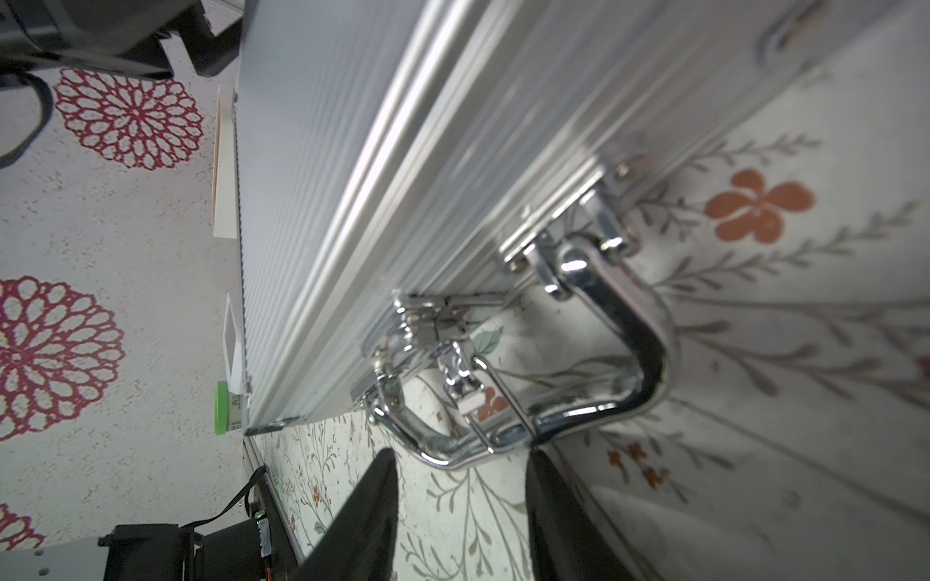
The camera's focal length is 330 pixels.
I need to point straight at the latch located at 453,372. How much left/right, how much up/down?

Aligning the claw with the latch located at 453,372 in the gripper's own frame takes 3 mm to the left and 24 mm up.

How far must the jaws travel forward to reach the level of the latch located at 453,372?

Along where the gripper points, the separation between its tips and the latch located at 453,372 is 13 mm.

